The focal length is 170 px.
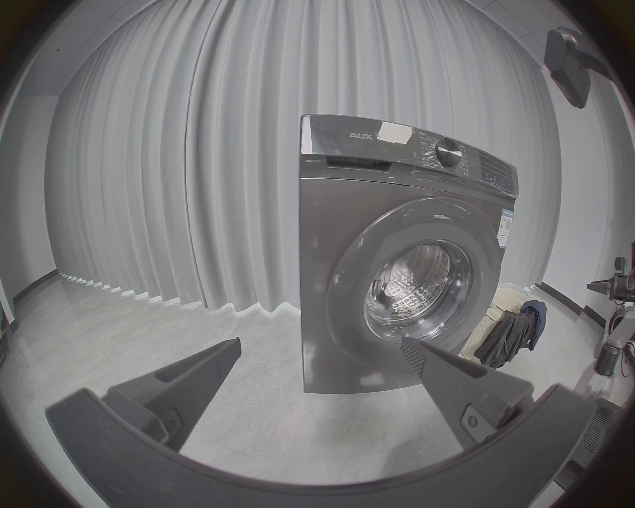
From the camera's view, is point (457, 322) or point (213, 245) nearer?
point (457, 322)

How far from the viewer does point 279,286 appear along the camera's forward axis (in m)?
1.001

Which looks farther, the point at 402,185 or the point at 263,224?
the point at 263,224

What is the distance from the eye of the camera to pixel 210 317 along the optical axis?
91.5cm

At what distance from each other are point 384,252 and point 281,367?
2.177 ft

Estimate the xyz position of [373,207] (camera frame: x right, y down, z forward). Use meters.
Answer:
(0.110, -0.089, 0.319)

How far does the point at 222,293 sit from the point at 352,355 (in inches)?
35.81

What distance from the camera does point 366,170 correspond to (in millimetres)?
293

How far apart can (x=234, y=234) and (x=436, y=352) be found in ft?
3.125

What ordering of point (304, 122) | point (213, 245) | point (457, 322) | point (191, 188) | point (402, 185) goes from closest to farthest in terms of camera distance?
point (304, 122) < point (402, 185) < point (457, 322) < point (191, 188) < point (213, 245)

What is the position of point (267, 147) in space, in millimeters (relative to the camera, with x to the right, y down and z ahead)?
(-240, -519, 737)

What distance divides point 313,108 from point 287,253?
75.9 cm

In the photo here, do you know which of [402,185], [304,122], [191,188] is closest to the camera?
[304,122]

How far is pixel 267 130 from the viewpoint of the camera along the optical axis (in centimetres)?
70.8

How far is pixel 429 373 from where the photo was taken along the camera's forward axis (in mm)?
67

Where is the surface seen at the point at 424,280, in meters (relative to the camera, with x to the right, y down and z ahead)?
(0.391, 0.096, 0.564)

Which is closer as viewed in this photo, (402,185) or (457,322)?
(402,185)

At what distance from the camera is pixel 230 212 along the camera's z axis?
82.1cm

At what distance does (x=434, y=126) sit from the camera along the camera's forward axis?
2.332ft

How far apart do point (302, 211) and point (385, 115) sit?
76.3cm

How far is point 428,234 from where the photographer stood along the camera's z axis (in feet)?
1.049

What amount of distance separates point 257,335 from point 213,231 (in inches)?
24.29

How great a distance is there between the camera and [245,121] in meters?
0.684
